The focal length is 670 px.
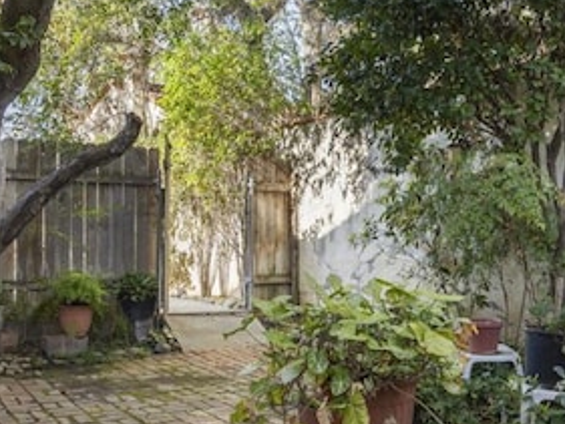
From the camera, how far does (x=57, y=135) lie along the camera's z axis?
265 inches

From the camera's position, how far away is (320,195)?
703 centimetres

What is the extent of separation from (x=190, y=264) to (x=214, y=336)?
8.25 ft

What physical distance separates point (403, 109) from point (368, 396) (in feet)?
8.95

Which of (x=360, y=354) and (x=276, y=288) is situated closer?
(x=360, y=354)

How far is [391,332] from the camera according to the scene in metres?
2.14

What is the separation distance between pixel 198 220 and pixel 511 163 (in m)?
4.84

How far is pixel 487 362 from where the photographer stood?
399 centimetres

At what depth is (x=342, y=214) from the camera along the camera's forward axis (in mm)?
6721

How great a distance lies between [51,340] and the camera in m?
5.40

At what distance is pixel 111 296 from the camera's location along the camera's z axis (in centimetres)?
588

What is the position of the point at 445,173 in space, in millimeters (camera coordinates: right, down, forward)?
(1054, -243, 4430)

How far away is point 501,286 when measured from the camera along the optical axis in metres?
4.84

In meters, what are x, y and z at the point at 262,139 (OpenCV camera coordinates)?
(-0.22, -0.76, 7.17)

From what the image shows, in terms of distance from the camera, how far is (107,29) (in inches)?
368

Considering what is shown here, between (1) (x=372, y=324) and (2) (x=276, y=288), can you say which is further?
(2) (x=276, y=288)

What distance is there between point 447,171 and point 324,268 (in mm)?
2766

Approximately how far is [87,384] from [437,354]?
3.16 meters

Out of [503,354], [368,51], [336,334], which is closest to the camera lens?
[336,334]

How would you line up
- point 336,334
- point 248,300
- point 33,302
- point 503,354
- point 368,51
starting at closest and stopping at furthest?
1. point 336,334
2. point 503,354
3. point 368,51
4. point 33,302
5. point 248,300

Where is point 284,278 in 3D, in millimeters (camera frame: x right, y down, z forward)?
(13, 730, 7277)

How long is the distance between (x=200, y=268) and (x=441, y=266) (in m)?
4.15

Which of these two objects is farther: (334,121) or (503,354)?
(334,121)
